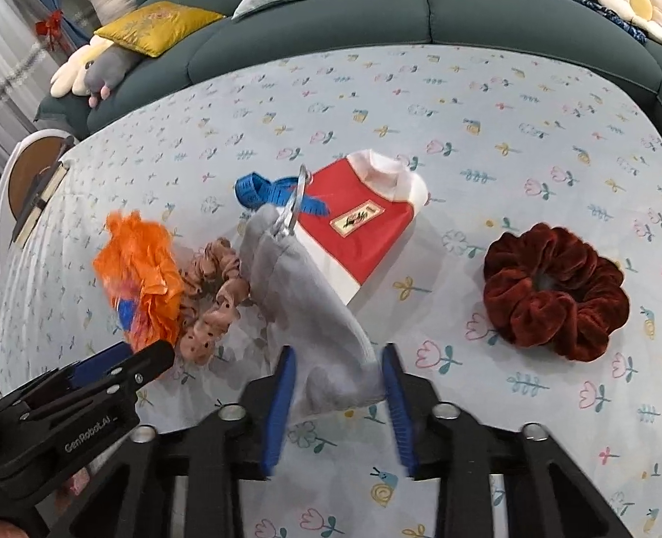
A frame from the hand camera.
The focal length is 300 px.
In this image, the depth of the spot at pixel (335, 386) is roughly 11.2 cm.
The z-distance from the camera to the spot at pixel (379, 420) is 13.6 cm.
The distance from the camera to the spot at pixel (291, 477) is 13.2 cm.
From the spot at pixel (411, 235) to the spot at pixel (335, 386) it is 10.5 cm.
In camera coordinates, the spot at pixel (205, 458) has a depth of 5.5 cm.
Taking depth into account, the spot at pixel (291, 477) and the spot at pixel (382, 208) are 15.2 cm apart.
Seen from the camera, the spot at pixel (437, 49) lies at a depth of 27.9 cm.
